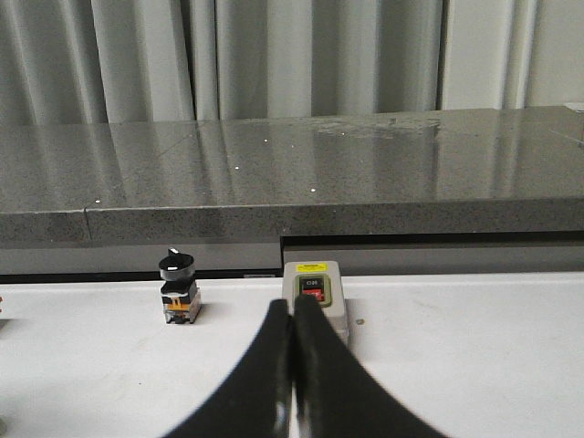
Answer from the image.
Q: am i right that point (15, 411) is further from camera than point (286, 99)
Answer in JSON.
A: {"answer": false}
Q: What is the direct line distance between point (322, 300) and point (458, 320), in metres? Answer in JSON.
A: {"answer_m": 0.150}
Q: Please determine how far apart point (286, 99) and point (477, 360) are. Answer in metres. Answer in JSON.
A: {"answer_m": 0.832}
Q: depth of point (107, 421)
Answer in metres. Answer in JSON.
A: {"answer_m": 0.353}
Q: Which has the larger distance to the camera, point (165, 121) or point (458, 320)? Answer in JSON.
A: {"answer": "point (165, 121)"}
